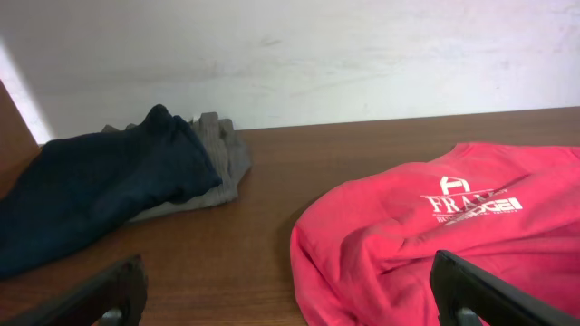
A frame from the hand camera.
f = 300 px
[request] please estimate depth for the spot at pixel <410, 217>
[reply] 0.329 m
[request] please estimate depth for the spot at pixel <338, 203>
[reply] 0.356 m
[request] please estimate depth for the spot at pixel <507, 118>
[reply] 0.577 m
[request] please estimate depth for the spot at pixel <48, 310>
[reply] 0.061 m
[request] please estimate depth for the spot at pixel <20, 173>
[reply] 0.449 m
[request] please estimate depth for the spot at pixel <184, 128>
[reply] 0.498 m
